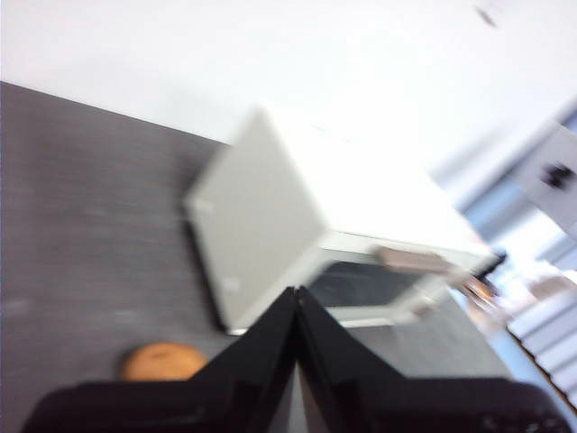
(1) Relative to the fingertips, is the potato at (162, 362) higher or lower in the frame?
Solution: Lower
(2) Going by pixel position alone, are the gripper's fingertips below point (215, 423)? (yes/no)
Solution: No
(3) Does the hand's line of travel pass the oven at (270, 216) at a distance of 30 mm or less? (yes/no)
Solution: No
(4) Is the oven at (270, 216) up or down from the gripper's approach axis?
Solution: down
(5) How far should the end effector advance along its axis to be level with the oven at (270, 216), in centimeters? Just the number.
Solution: 27.1
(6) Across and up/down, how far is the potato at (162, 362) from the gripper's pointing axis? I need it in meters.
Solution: left by 0.112, then down by 0.162
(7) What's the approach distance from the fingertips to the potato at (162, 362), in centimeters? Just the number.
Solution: 17.4
